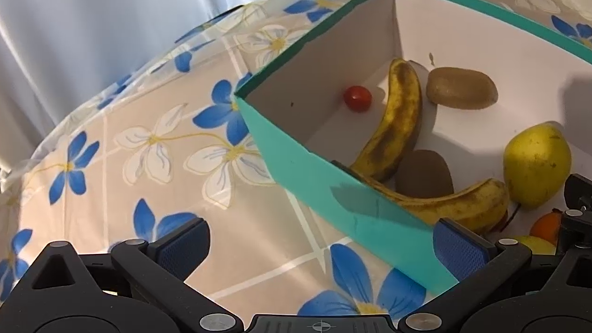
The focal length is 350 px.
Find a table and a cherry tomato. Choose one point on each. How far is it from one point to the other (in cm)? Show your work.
Table: at (141, 155), depth ≈ 36.9 cm
Cherry tomato: at (357, 97), depth ≈ 34.2 cm
Difference across the image ≈ 25.0 cm
Depth difference = 36.9 − 34.2 = 2.7 cm
Total distance = √(difference across the image² + depth difference²) = √(25.0² + 2.7²) = 25.1 cm
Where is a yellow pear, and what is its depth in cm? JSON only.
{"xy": [536, 162], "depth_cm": 23.2}
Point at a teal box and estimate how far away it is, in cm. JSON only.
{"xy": [346, 196], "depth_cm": 21.0}
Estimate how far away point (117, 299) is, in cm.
6.1
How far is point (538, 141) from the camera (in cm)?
23.6
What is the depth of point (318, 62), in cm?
30.0
